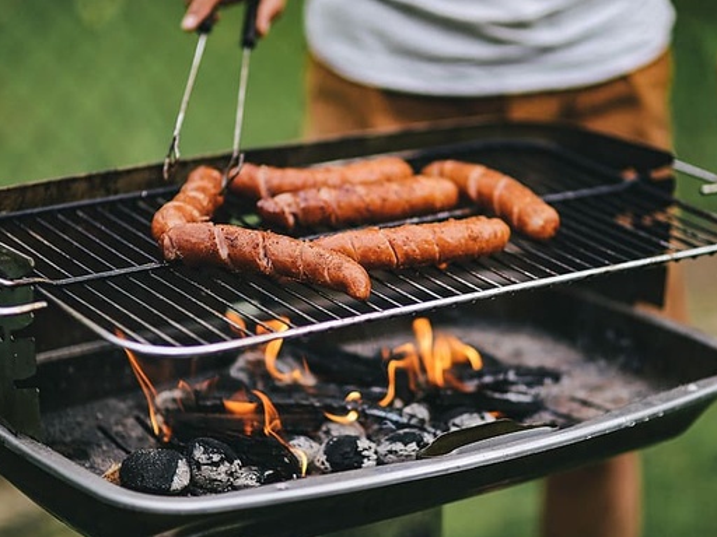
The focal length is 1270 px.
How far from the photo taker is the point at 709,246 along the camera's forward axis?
8.02 ft

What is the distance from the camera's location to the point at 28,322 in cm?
201

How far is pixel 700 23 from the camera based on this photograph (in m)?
7.04

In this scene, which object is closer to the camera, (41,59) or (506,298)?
(506,298)

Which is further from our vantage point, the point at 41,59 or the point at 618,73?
the point at 41,59

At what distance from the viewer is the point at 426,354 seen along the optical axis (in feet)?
9.06

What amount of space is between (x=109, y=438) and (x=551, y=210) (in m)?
0.97

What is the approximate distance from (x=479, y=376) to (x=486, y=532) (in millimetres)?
1905

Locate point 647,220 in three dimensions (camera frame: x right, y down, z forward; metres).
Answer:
(0.62, -0.10, 2.69)

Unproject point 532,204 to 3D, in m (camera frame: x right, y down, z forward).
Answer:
(0.35, -0.13, 2.53)

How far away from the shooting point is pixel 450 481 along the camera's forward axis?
2120 millimetres

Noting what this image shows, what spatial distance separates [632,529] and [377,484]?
1604mm

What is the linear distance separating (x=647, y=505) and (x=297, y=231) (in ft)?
8.45

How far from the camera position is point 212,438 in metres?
2.31

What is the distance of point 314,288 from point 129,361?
0.55 metres

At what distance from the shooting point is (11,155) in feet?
21.8

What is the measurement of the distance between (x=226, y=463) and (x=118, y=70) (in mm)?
5570

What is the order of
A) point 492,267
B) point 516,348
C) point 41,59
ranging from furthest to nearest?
point 41,59
point 516,348
point 492,267

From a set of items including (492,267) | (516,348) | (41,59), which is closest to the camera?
(492,267)

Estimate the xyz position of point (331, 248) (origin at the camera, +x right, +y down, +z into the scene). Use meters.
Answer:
(-0.05, -0.04, 2.29)

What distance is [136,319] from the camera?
2035 mm

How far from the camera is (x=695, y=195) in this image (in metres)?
6.73

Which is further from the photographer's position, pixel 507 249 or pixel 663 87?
pixel 663 87
